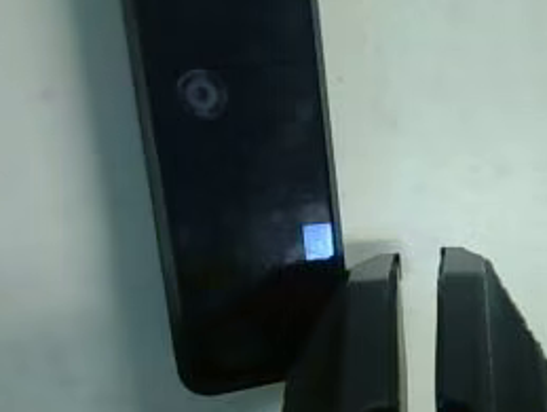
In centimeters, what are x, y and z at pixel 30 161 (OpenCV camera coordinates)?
(-3.6, -0.6, 10.9)

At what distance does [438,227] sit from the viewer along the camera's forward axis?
124mm

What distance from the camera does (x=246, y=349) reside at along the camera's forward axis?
10.6 cm

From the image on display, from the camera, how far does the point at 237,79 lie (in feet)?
0.346

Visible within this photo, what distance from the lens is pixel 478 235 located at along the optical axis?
0.415 ft

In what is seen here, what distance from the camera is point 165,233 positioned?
0.103 m

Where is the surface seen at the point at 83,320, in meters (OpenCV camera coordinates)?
(-0.030, 0.019, 0.109)

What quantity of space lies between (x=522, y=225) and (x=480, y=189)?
0.013m

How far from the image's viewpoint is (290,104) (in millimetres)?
107

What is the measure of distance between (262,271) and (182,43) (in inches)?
1.44

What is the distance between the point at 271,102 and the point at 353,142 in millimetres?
21

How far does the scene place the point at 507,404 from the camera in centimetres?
6.8

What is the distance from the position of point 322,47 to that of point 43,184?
52 mm

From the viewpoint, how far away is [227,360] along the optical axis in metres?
0.105

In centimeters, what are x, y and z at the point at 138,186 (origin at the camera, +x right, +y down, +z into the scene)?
(-2.1, -0.3, 11.1)

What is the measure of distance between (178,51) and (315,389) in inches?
2.18

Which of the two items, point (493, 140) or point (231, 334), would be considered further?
point (493, 140)

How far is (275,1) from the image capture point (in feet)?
0.350

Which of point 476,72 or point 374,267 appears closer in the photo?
point 374,267

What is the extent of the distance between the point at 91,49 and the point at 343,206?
0.048 meters
